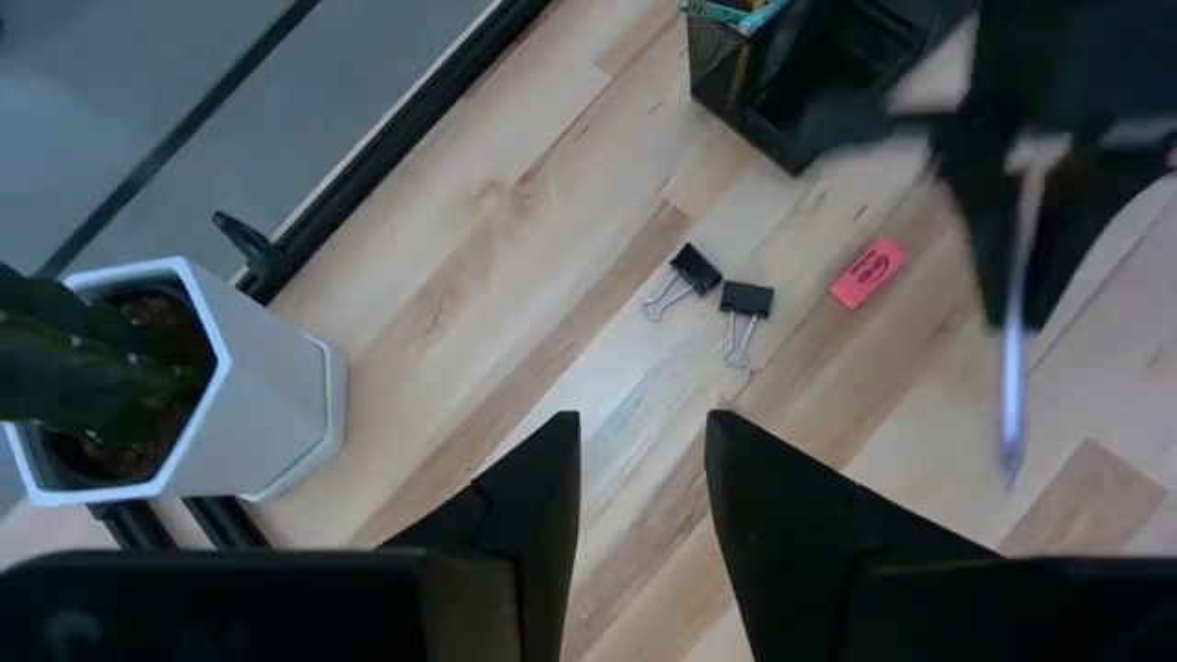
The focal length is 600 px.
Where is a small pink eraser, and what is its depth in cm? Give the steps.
Position in the image: (868, 273)
Opposite edges: (837, 302), (897, 245)
Size in the image = √((897 - 837)² + (302 - 245)²) = 83 px
Physical size ≈ 5.5 cm
Distance from the camera = focal length · physical size / size in the image = 600 · 5.5 / 83 = 39.8 cm
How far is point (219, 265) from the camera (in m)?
1.532
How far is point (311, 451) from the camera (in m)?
0.403
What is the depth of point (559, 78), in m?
0.476
